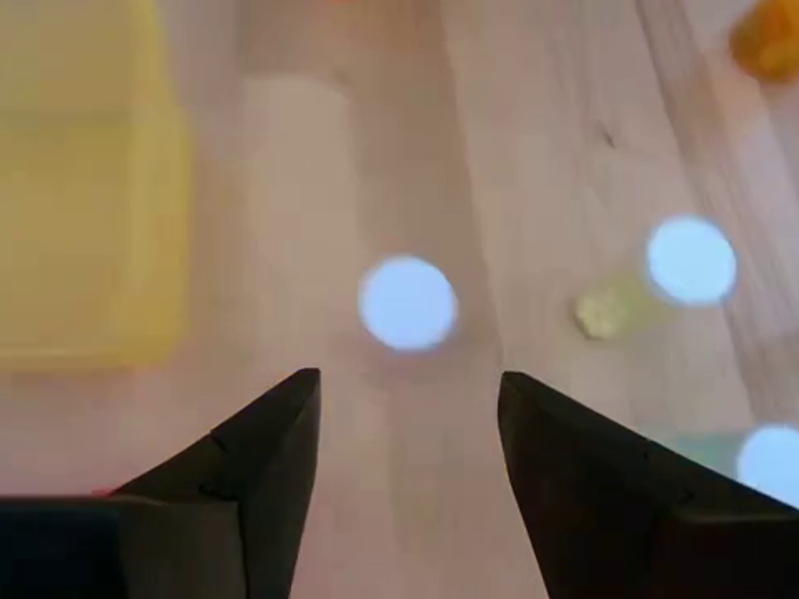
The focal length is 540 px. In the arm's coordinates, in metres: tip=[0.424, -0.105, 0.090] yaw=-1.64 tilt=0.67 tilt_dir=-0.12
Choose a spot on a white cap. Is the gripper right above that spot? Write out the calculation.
White cap: pixel (688, 247)
Where the gripper would land: (382, 437)
Offset right in the image: about 0.086 m
Offset up in the image: about 0.049 m
Image right, in the arm's axes = (cos(yaw), sin(yaw)) = (cos(-1.64), sin(-1.64)) = (-0.069, -0.998)
Image up, in the arm's axes = (-sin(yaw), cos(yaw)) = (0.998, -0.069)
Move = offset right * image right + offset up * image up = 0.086 * (-0.069, -0.998) + 0.049 * (0.998, -0.069) = (0.043, -0.089) m
Goal = tip + move = (0.424, -0.105) + (0.043, -0.089) = (0.467, -0.194) m
Distance to move = sqrt(0.043^2 + (-0.089)^2) = 0.099 m
Lined up (within 0.02 m)? 0.099 >= 0.02, so no
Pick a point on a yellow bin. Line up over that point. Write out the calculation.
Yellow bin: pixel (9, 160)
Where the gripper would land: (382, 437)
Offset right in the image: about -0.154 m
Offset up in the image: about 0.112 m
Image right, in the arm's axes = (cos(yaw), sin(yaw)) = (cos(-1.64), sin(-1.64)) = (-0.069, -0.998)
Image up, in the arm's axes = (-sin(yaw), cos(yaw)) = (0.998, -0.069)
Move = offset right * image right + offset up * image up = -0.154 * (-0.069, -0.998) + 0.112 * (0.998, -0.069) = (0.122, 0.146) m
Goal = tip + move = (0.424, -0.105) + (0.122, 0.146) = (0.546, 0.041) m
Distance to move = sqrt(0.122^2 + 0.146^2) = 0.190 m
Lined up already (within 0.02 m)? 0.190 >= 0.02, so no
